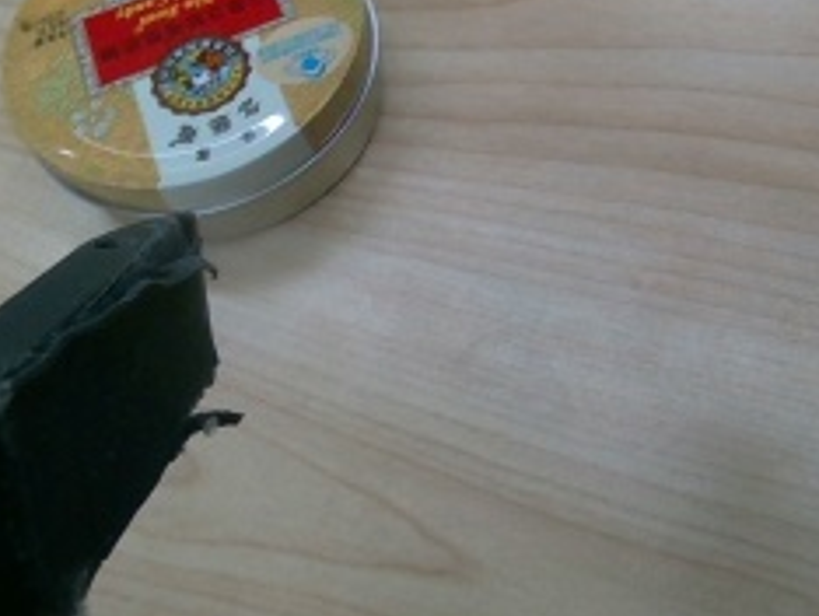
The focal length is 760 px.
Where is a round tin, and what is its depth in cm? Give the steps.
Position in the image: (194, 47)
Endpoints: (5, 66), (376, 66)
Size in the image = 376 - 5 = 371 px
Actual size ≈ 6.9 cm
Depth = focal length · actual size / size in the image = 760 · 6.9 / 371 = 14.1 cm
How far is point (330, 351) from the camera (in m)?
0.138
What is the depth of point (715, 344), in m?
0.136
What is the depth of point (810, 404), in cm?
13.0
